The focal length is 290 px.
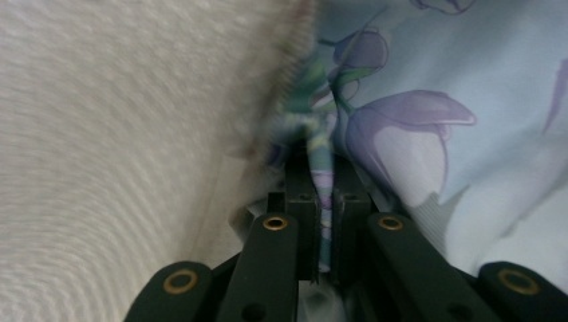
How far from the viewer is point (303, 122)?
0.304ft

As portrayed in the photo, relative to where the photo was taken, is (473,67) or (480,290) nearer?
(480,290)

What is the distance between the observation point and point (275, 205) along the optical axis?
0.089 meters

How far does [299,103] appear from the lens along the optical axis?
94mm

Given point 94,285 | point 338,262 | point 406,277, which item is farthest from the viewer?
point 94,285

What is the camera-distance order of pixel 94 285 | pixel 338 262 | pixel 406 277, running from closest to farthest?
pixel 406 277 → pixel 338 262 → pixel 94 285

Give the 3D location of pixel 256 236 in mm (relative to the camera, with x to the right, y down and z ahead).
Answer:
(-6, 17, 66)

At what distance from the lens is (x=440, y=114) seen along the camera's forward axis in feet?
0.287

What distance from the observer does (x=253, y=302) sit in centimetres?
4.9

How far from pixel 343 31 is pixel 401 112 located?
0.032 m

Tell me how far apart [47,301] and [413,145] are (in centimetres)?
15.6

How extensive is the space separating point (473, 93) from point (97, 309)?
16.2cm

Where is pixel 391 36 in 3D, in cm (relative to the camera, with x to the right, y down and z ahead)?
(3.4, -4.0, 9.2)

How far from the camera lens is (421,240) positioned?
64 mm

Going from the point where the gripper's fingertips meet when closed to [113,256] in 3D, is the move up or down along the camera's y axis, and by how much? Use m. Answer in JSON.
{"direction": "down", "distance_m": 0.035}

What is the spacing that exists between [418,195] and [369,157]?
0.73 inches

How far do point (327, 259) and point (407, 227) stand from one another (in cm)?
2.5

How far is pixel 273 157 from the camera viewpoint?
9.8 centimetres

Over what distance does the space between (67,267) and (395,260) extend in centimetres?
13.9

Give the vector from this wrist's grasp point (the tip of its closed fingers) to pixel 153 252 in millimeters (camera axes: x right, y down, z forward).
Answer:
(-61, 29, 1)

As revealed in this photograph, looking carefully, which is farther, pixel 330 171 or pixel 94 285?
pixel 94 285

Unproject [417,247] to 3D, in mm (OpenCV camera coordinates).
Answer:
(28, 18, 62)

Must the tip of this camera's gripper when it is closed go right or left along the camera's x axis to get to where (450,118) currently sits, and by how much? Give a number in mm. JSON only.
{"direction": "right", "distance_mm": 41}

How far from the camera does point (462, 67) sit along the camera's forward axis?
0.290ft

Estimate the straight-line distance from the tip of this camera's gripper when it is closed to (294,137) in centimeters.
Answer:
2.5

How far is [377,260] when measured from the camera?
65 millimetres

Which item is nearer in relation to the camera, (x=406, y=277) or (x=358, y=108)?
(x=406, y=277)
